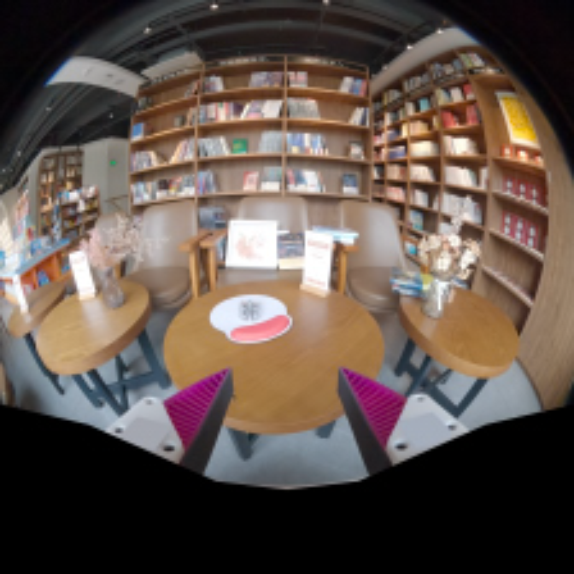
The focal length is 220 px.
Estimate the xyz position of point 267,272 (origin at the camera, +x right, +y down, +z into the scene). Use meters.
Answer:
(-0.106, -0.073, 1.223)

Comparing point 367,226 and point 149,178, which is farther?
point 149,178

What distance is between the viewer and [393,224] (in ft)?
4.53

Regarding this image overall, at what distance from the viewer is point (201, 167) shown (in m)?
2.07

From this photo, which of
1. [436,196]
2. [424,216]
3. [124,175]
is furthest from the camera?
[124,175]

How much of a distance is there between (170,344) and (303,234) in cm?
101.6

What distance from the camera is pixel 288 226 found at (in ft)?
4.44

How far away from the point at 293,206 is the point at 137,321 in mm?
1108

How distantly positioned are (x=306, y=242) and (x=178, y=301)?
2.373ft

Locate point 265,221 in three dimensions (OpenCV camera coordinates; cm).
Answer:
(-13.3, -38.9, 131.3)

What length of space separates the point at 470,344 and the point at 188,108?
3.00 m

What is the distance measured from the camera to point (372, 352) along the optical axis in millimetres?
529

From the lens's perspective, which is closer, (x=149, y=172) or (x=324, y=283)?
(x=324, y=283)

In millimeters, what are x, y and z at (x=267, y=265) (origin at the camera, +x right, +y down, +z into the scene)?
(-112, -121, 1291)

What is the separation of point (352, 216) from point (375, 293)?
0.57m

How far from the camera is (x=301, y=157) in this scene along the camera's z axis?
2.00 m

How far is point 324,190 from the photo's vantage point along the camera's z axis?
6.870 ft

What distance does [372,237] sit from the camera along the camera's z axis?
1.38 metres

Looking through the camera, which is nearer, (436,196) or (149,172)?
(149,172)

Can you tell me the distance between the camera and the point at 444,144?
5.595 ft

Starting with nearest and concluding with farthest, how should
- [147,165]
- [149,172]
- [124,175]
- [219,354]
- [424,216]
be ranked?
[219,354] → [147,165] → [149,172] → [424,216] → [124,175]

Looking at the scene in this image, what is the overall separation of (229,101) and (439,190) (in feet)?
9.03

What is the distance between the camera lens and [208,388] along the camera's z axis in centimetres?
12.1
